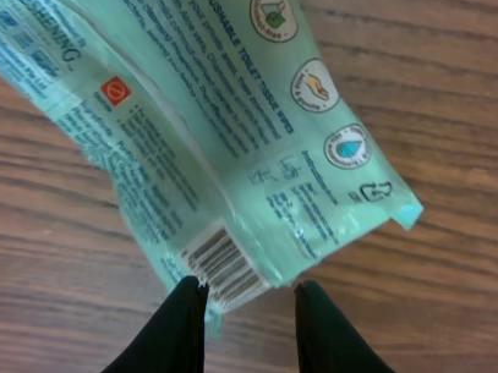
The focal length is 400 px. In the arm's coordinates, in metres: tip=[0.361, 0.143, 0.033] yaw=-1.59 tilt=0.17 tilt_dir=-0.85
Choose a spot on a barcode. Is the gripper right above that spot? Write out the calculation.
Barcode: pixel (217, 259)
Spot straight below the gripper: (250, 241)
Offset right in the image ≈ -0.010 m
Offset up in the image ≈ -0.005 m
Image right, in the arm's axes = (cos(yaw), sin(yaw)) = (cos(-1.59), sin(-1.59)) = (-0.019, -1.000)
Image up, in the arm's axes = (-sin(yaw), cos(yaw)) = (1.000, -0.019)
Move = offset right × image right + offset up × image up = -0.010 × (-0.019, -1.000) + (-0.005) × (1.000, -0.019) = (-0.005, 0.010) m
Target = tip + move = (0.361, 0.143) + (-0.005, 0.010) = (0.356, 0.153) m
Length of the move = √((-0.005)² + 0.010²) = 0.011 m
Lined up (within 0.02 m)? 0.011 < 0.02, so yes
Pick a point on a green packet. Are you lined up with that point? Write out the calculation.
Green packet: pixel (140, 28)
Spot straight below the gripper: (250, 241)
Offset right in the image ≈ -0.027 m
Offset up in the image ≈ 0.061 m
Image right, in the arm's axes = (cos(yaw), sin(yaw)) = (cos(-1.59), sin(-1.59)) = (-0.019, -1.000)
Image up, in the arm's axes = (-sin(yaw), cos(yaw)) = (1.000, -0.019)
Move = offset right × image right + offset up × image up = -0.027 × (-0.019, -1.000) + 0.061 × (1.000, -0.019) = (0.062, 0.026) m
Target = tip + move = (0.361, 0.143) + (0.062, 0.026) = (0.423, 0.169) m
Length of the move = √(0.062² + 0.026²) = 0.067 m
Lined up (within 0.02 m)? 0.067 ≥ 0.02, so no
